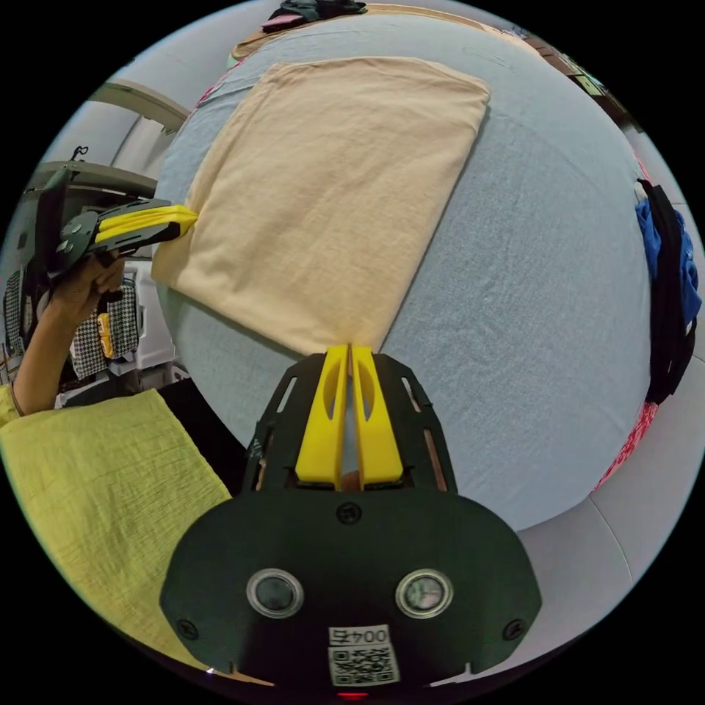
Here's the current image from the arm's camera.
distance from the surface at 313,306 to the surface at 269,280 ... 5.6 cm
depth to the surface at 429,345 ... 21.4 cm
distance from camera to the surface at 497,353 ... 20.5 cm
